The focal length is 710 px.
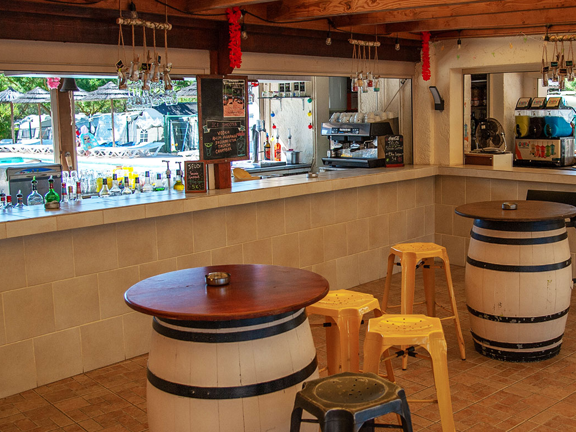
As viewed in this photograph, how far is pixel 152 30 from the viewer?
504 cm

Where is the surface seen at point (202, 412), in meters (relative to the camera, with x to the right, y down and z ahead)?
(-0.29, 0.69, 2.54)

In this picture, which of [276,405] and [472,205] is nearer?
[276,405]

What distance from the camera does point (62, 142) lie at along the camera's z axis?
6.42m

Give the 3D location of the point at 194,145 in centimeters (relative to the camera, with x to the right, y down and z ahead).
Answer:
(-99, -76, 783)

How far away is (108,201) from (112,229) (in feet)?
0.74

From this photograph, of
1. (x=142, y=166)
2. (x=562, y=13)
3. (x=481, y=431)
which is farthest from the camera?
(x=142, y=166)

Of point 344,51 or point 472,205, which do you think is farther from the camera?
point 344,51

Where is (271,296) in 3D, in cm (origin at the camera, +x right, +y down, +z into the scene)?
(-6, 30, 268)

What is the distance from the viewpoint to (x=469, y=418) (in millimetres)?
3606

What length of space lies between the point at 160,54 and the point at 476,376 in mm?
3018

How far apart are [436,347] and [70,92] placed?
448 centimetres

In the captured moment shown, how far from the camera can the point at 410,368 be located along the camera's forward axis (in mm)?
4333

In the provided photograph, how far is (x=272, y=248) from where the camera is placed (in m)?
5.60

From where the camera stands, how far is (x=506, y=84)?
7961mm

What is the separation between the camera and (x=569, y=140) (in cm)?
692

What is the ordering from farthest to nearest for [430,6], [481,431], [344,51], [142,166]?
[142,166] > [344,51] > [430,6] > [481,431]

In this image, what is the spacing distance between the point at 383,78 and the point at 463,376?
3.65 metres

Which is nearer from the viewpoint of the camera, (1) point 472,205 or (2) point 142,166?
(1) point 472,205

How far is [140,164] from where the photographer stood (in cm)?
834

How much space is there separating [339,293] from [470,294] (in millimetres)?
1130

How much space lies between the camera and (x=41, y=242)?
170 inches

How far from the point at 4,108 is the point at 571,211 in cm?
510
